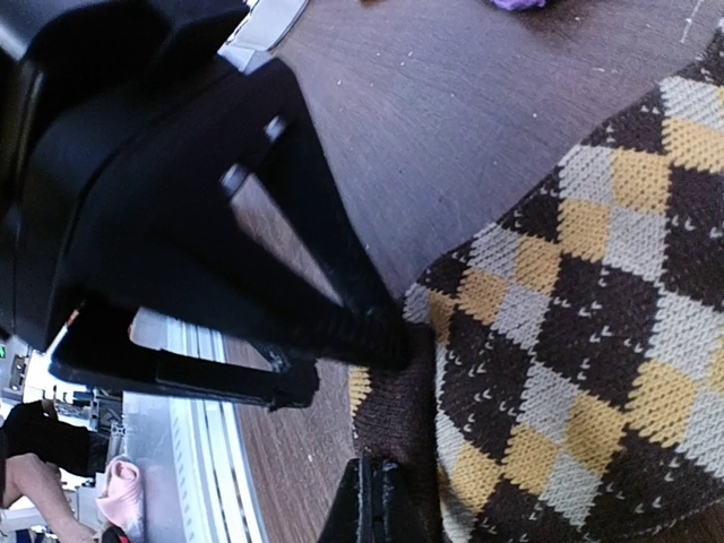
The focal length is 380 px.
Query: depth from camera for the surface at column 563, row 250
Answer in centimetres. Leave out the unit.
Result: 7.3
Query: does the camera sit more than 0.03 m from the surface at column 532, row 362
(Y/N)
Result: Y
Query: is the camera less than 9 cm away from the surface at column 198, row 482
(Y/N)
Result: N
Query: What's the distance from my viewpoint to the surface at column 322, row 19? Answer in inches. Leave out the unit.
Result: 10.2
